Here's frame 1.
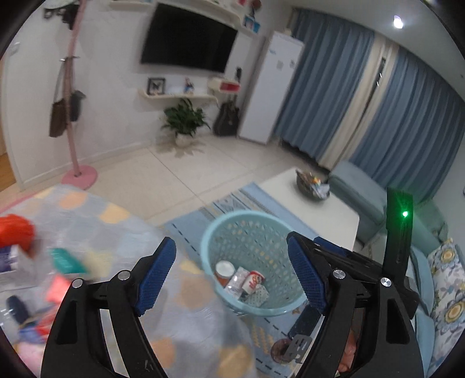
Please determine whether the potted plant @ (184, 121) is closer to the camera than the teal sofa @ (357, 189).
no
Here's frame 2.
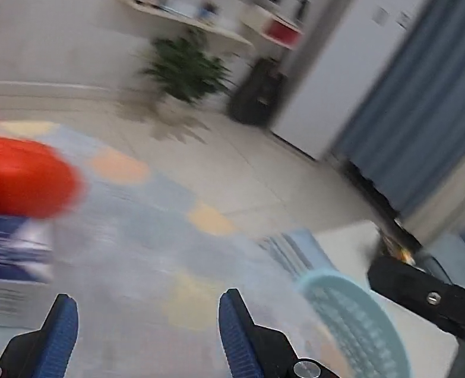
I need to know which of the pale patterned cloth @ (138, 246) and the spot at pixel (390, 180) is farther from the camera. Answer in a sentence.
Of the pale patterned cloth @ (138, 246) and the spot at pixel (390, 180), the more remote from the camera is the spot at pixel (390, 180).
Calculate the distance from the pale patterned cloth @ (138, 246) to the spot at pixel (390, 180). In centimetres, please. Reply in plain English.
Straight-line distance, the pale patterned cloth @ (138, 246) to the spot at pixel (390, 180): 283.8 cm.
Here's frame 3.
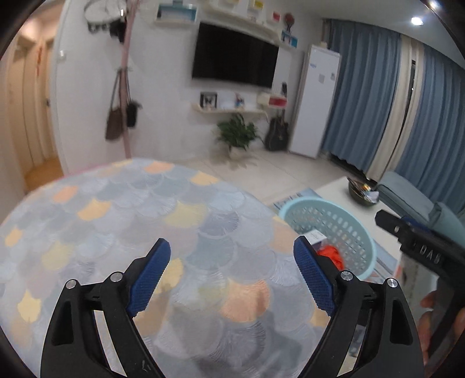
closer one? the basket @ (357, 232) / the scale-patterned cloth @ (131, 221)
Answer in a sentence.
In the depth comparison of the basket @ (357, 232) and the scale-patterned cloth @ (131, 221), the closer one is the scale-patterned cloth.
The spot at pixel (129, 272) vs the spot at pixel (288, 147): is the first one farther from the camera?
no
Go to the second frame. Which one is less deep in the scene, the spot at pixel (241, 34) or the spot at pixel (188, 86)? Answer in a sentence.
Between the spot at pixel (241, 34) and the spot at pixel (188, 86), the lens is nearest to the spot at pixel (188, 86).
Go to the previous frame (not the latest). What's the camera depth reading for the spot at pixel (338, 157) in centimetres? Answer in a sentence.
The depth at the spot at pixel (338, 157) is 305.1 cm.
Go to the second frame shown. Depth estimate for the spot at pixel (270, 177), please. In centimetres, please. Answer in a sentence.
The spot at pixel (270, 177) is at a depth of 228.1 cm.
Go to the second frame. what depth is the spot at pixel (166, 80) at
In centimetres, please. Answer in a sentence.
The spot at pixel (166, 80) lies at roughly 187.3 cm from the camera.
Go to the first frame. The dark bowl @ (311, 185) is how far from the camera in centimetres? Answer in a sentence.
The distance between the camera and the dark bowl @ (311, 185) comes out to 109.6 cm.
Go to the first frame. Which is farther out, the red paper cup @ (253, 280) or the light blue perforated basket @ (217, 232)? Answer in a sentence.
For the red paper cup @ (253, 280) versus the light blue perforated basket @ (217, 232), the deeper object is the red paper cup.
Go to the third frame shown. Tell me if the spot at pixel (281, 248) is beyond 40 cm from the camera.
no
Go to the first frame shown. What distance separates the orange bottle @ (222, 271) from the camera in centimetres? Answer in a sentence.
The orange bottle @ (222, 271) is at a depth of 44.2 cm.
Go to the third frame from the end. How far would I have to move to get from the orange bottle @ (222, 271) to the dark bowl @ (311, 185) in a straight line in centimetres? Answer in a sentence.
Measured point to point, the orange bottle @ (222, 271) and the dark bowl @ (311, 185) are 88.4 cm apart.
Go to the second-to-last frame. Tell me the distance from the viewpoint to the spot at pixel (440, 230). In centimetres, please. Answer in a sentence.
From the lens, the spot at pixel (440, 230) is about 248.9 cm away.
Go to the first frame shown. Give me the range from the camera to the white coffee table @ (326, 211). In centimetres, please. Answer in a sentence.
The white coffee table @ (326, 211) has a depth from the camera of 102.2 cm.
